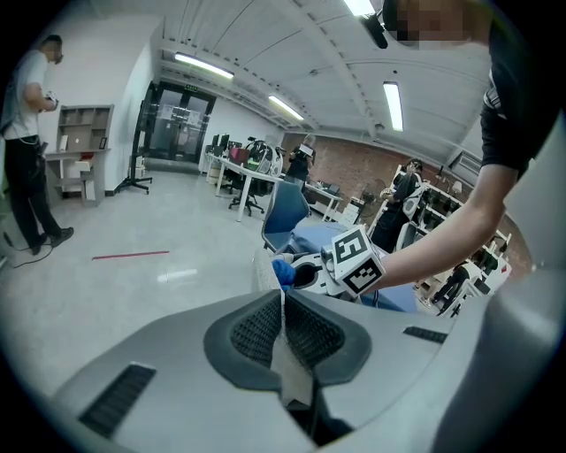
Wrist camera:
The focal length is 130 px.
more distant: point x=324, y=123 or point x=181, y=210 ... point x=324, y=123
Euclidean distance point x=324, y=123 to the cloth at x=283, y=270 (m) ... 5.2
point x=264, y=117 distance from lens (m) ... 4.3
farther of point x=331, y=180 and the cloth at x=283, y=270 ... point x=331, y=180
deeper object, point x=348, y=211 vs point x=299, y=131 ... point x=299, y=131
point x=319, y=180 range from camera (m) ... 4.3
